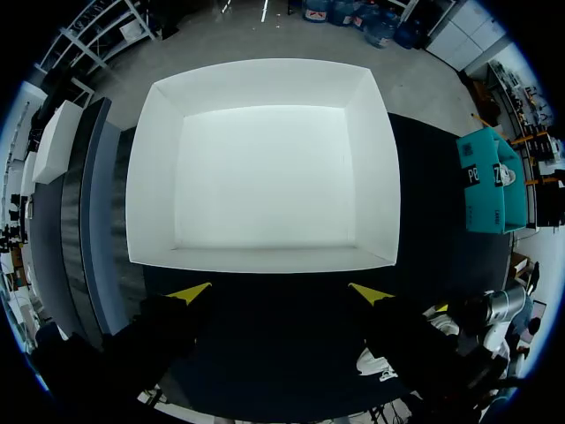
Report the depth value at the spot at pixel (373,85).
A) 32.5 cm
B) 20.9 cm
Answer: B
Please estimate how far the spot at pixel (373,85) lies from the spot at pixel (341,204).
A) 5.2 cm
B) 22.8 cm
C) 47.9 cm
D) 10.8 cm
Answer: B
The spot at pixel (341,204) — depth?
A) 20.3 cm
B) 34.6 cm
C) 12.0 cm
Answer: B
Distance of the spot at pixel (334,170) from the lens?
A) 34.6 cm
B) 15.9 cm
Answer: A
